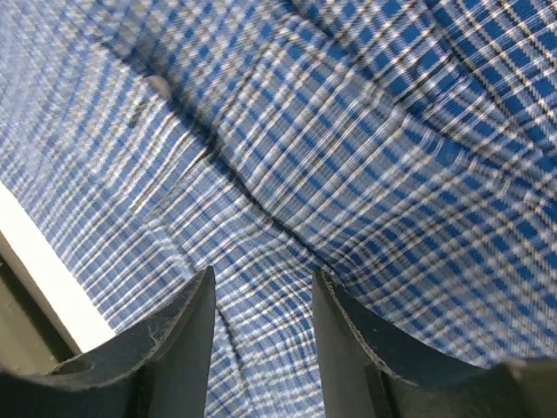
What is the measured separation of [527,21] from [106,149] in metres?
0.155

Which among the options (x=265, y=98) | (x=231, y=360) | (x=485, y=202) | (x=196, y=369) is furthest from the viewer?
(x=231, y=360)

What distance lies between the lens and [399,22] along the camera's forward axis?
0.408 feet

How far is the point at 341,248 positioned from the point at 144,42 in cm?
10.3

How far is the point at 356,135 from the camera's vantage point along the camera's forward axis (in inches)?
5.17

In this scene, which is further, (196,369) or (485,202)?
(485,202)

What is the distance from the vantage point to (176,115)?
166 mm

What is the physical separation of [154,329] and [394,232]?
0.255ft

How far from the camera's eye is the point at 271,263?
0.538ft

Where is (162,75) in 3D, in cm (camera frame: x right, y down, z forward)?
(-4.3, -5.0, 16.8)

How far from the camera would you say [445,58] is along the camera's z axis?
0.122 meters

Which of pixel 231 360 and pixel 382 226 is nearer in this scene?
pixel 382 226

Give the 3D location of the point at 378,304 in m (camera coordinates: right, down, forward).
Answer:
(0.033, 0.032, 0.148)

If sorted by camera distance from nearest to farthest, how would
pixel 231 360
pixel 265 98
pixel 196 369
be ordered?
pixel 196 369 → pixel 265 98 → pixel 231 360

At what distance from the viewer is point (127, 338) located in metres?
0.089

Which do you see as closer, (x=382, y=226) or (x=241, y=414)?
(x=382, y=226)

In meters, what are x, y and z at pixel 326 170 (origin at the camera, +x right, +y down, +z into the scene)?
(0.015, -0.012, 0.139)

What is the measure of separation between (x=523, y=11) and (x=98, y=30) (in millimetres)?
142

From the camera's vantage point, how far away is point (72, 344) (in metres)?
0.284

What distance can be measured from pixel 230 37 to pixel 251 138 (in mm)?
34

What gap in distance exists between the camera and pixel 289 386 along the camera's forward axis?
17.5 centimetres

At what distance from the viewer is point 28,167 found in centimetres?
21.9
